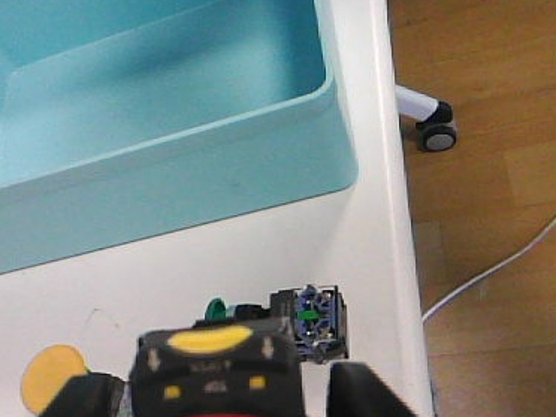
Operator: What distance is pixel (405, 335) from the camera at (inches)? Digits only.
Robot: 15.5
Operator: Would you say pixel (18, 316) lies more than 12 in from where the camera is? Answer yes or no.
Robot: yes
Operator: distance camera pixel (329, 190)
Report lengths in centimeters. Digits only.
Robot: 45.6
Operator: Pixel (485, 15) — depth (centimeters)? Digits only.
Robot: 141.7
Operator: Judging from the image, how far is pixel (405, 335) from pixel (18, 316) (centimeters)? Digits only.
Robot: 26.6
